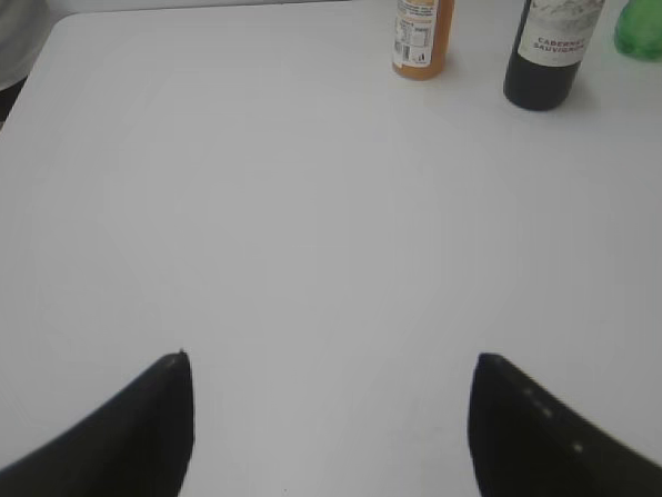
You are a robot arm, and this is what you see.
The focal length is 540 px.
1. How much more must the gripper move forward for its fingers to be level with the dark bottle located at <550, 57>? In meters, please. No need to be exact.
0.36 m
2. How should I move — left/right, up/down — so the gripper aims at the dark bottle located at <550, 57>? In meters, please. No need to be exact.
0.18 m to the right; 0.06 m up
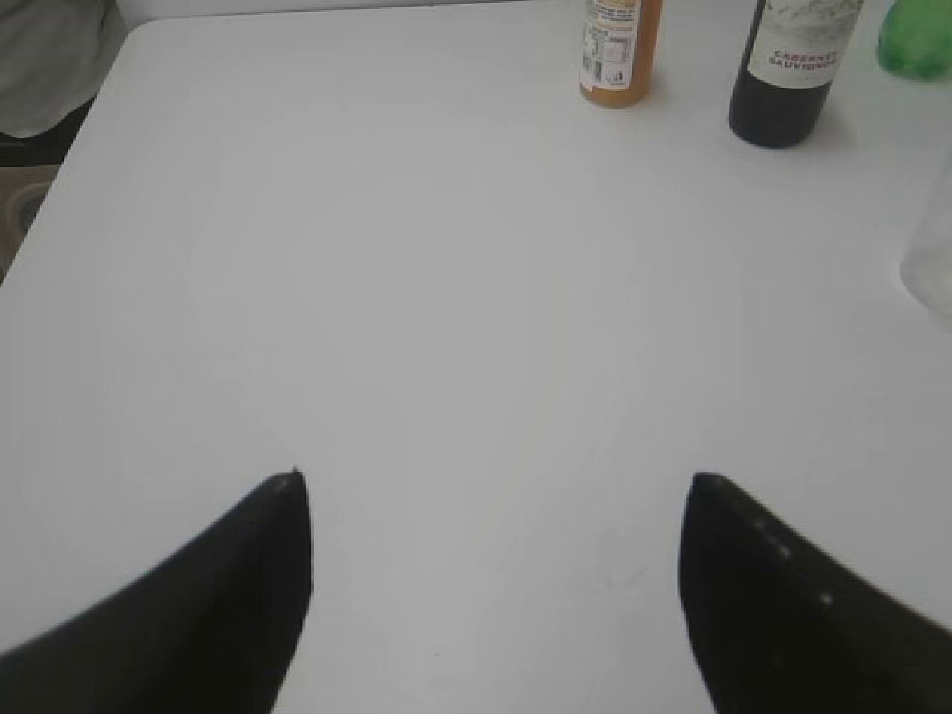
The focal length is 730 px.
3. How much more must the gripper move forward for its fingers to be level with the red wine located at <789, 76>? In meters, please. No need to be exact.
0.36 m
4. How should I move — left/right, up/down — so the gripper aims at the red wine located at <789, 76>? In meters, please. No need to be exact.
0.18 m to the right; 0.06 m up
